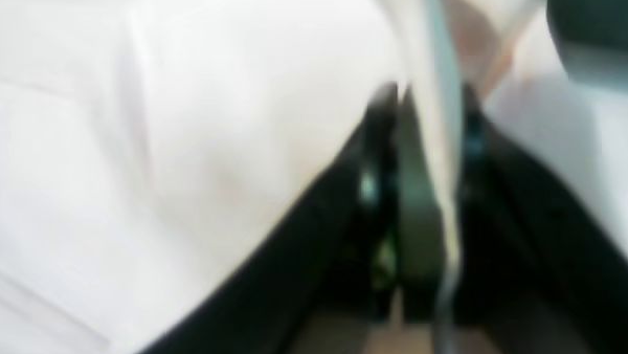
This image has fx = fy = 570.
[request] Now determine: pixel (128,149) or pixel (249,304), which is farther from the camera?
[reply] pixel (128,149)
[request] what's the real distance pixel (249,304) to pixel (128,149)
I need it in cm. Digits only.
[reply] 14.9
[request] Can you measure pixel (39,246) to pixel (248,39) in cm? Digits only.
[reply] 13.5
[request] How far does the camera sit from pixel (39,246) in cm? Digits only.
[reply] 24.6
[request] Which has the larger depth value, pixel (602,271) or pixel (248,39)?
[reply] pixel (248,39)
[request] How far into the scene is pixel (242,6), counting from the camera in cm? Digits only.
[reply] 16.5
